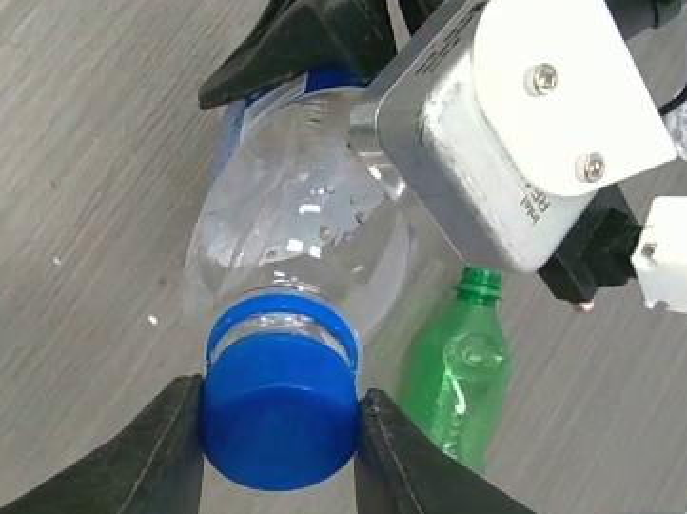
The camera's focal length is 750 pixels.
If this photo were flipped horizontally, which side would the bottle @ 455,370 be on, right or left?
Left
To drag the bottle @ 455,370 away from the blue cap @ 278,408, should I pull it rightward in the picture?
Yes
